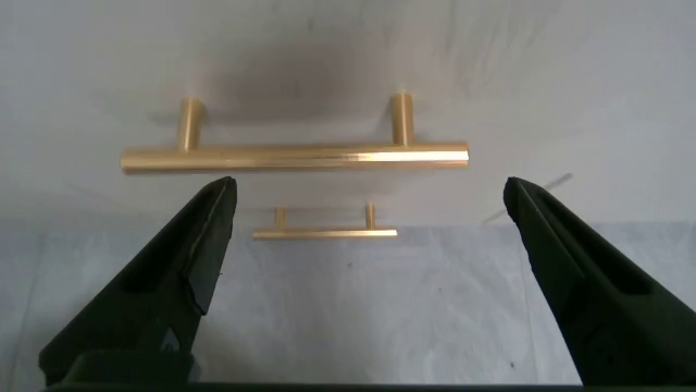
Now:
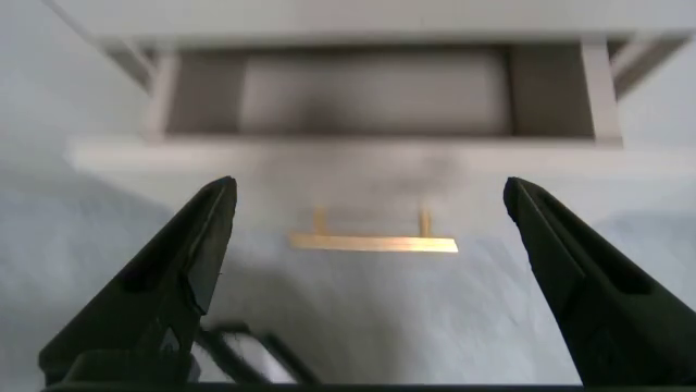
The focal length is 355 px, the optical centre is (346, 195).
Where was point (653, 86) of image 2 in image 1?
out of view
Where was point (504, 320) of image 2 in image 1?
[499, 360]
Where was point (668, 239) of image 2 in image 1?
[686, 244]
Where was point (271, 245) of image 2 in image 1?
hidden
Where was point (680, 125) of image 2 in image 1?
out of view
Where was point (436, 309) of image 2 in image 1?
[413, 351]
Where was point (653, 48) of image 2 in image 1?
out of view
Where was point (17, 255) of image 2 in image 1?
out of view
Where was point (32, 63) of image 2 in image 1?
out of view
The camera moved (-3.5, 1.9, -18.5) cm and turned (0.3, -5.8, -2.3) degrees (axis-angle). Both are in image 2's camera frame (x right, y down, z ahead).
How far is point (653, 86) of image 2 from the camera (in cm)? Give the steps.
Match in image 1: out of view, so can't triangulate
Depth by eye ≈ 26.1 cm
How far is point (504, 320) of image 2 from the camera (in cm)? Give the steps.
Match in image 1: (499, 360)
Lens distortion: small
With the camera's turn undone = (499, 360) rotated by (-0.3, 5.8, 2.3) degrees = (537, 378)
Shift in y = 378 - 320 = 58 px
Pixels from centre = 378 - 195 = 183 px
Depth = (focal length × move down - pixels from centre × move ahead) / shift = (355 × 1.9 - 183 × (-18.5)) / 58 = (674.5 - (-3385.5)) / 58 = 4060 / 58 = 70.0 cm
